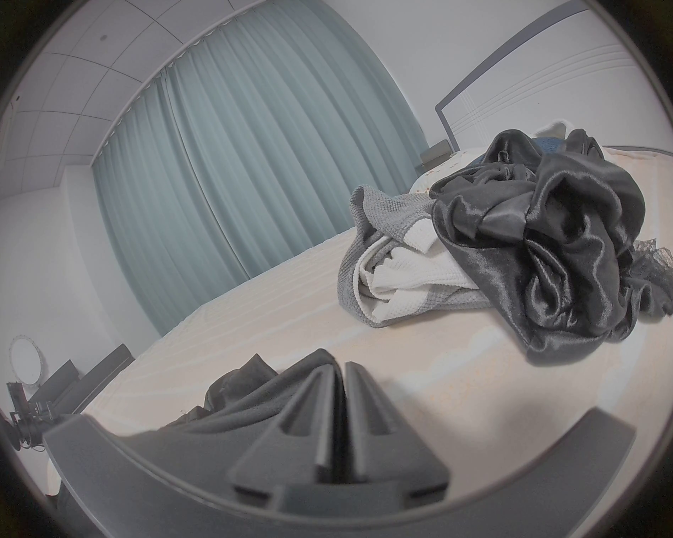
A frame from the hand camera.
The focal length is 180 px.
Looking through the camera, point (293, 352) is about eighteen centimetres away.
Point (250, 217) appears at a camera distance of one hundred thirty-one centimetres.
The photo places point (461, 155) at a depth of seventy-two centimetres.
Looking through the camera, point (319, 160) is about one hundred twenty centimetres away.
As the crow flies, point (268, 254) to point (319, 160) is eighty centimetres.
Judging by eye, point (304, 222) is one hundred thirty-one centimetres from the camera.
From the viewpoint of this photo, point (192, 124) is one hundred four centimetres away.
